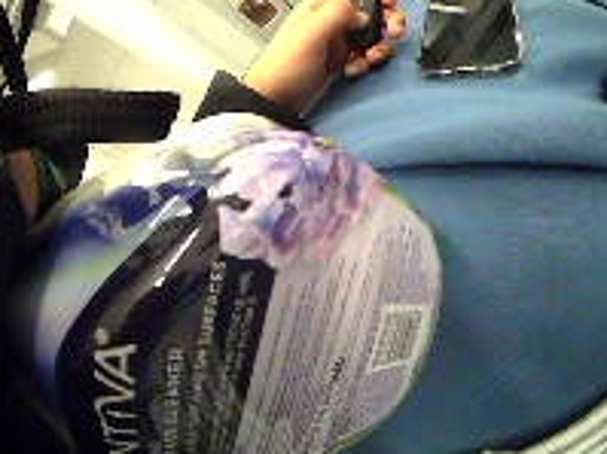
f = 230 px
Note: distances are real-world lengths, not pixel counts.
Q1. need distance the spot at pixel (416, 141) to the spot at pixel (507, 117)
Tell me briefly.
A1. Approximately 5.3 centimetres.

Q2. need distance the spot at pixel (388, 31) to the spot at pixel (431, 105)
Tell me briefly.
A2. Approximately 9.1 centimetres.

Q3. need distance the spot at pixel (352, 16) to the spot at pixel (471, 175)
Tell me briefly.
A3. Approximately 15.7 centimetres.

